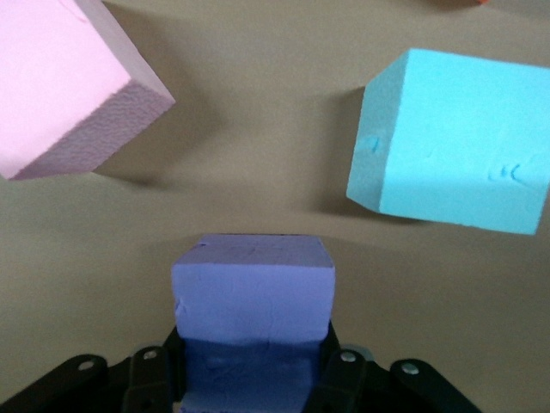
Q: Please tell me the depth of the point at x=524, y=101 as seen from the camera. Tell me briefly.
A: The point at x=524, y=101 has a depth from the camera of 11.6 cm.
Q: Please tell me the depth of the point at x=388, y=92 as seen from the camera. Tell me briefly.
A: The point at x=388, y=92 has a depth from the camera of 13.1 cm.
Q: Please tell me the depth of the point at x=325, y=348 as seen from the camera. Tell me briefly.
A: The point at x=325, y=348 has a depth from the camera of 12.3 cm.
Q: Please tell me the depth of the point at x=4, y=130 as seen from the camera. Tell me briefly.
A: The point at x=4, y=130 has a depth from the camera of 11.6 cm.
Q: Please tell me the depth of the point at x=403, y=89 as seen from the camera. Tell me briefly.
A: The point at x=403, y=89 has a depth from the camera of 11.5 cm.
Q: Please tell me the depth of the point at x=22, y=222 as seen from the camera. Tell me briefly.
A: The point at x=22, y=222 has a depth from the camera of 18.1 cm.
